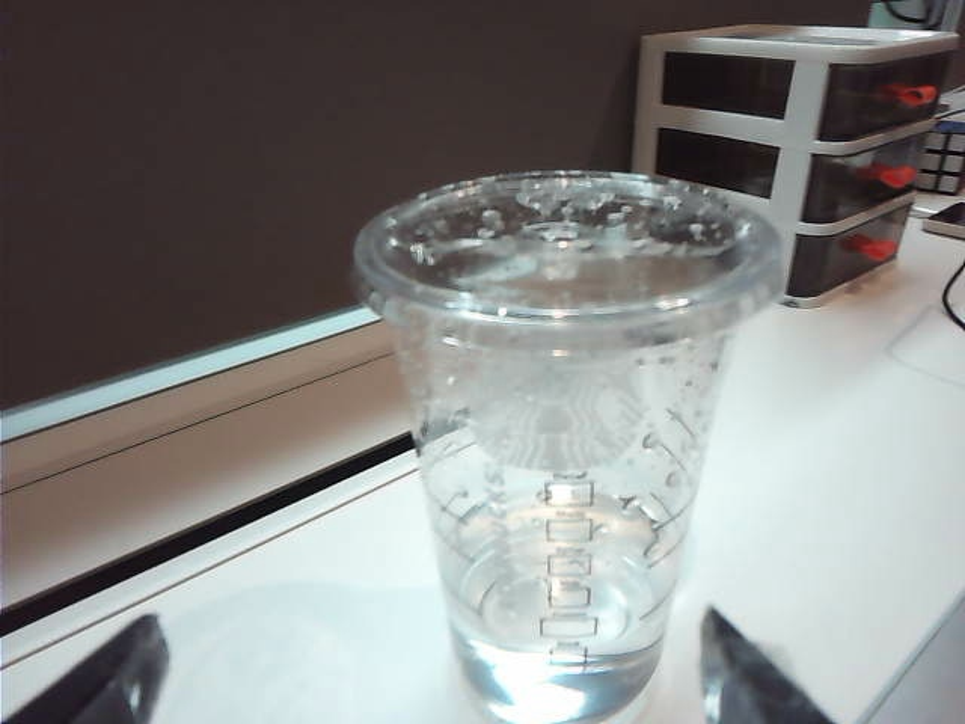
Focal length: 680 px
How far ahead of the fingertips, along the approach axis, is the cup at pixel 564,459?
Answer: About 6 cm
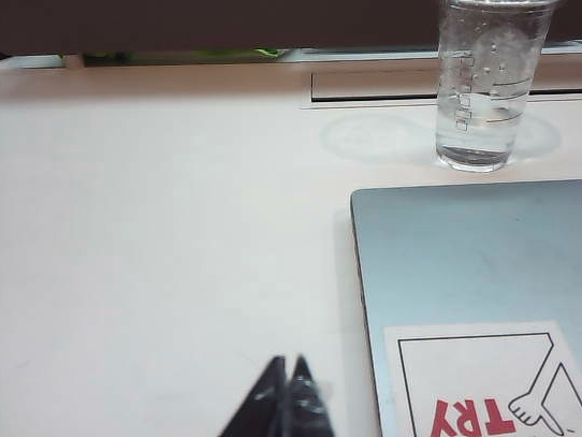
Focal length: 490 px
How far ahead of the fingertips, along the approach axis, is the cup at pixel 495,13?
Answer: About 30 cm
